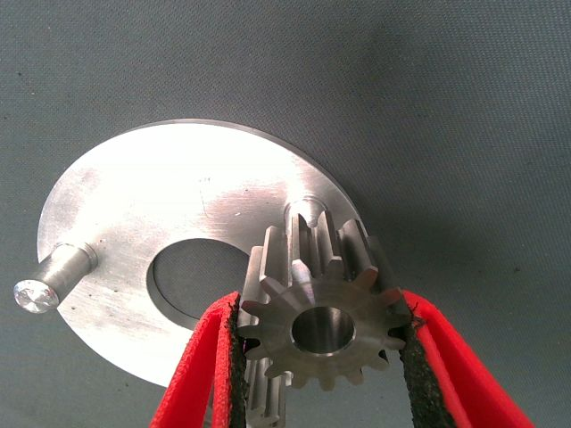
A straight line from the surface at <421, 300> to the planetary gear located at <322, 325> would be 2.5 cm long.
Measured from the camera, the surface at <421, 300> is 8.2 cm away.
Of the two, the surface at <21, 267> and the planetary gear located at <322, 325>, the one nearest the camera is the planetary gear located at <322, 325>.
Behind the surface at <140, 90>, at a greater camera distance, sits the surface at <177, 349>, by 4.7 cm.
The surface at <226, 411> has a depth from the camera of 6.2 cm.
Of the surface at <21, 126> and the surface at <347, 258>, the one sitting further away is the surface at <21, 126>.
